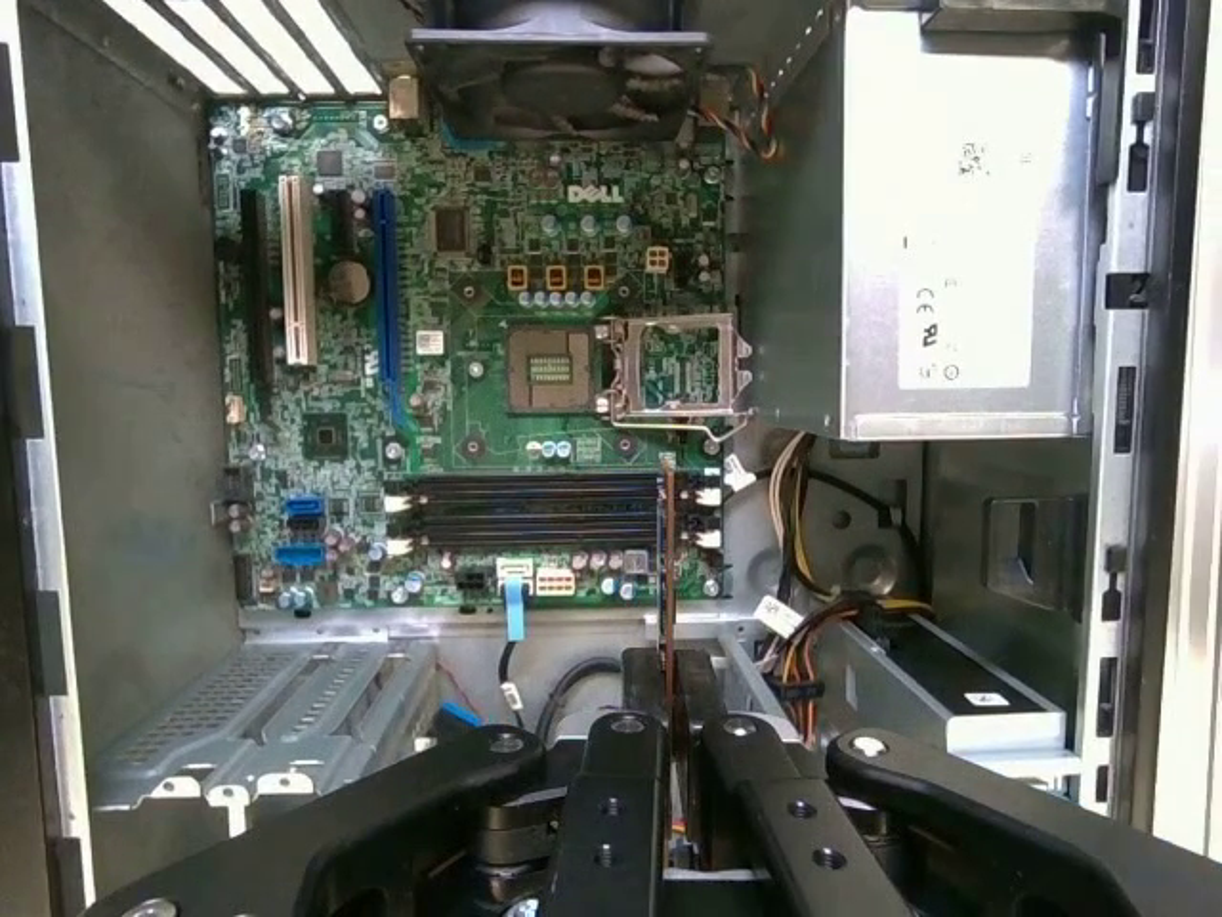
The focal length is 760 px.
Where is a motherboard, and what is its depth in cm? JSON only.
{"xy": [478, 335], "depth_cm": 36.7}
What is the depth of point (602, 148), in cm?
36.0
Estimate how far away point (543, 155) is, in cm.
35.9
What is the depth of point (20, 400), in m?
0.21
